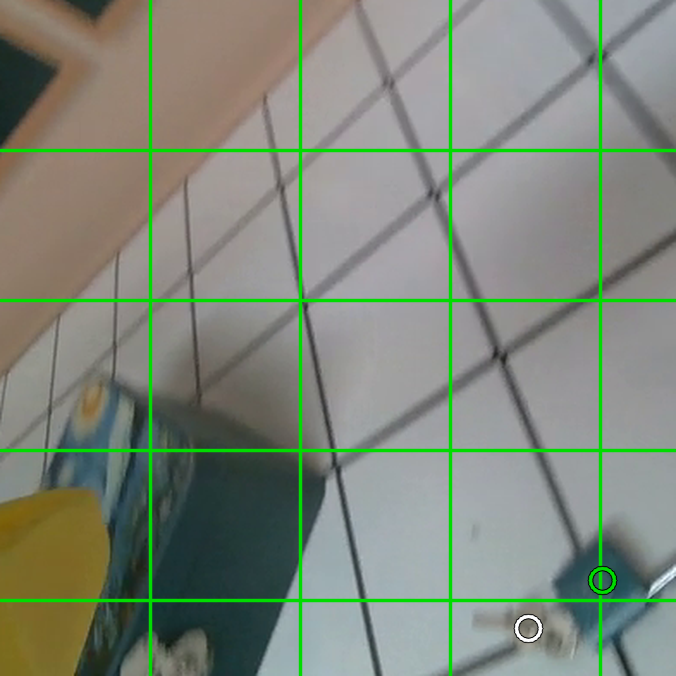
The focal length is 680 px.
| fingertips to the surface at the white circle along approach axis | 8.5 cm |
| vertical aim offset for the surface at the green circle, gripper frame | down: 11.5 cm |
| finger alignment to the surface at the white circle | right: 4.1 cm and down: 14.2 cm |
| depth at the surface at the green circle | 21.8 cm |
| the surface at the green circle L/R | right |
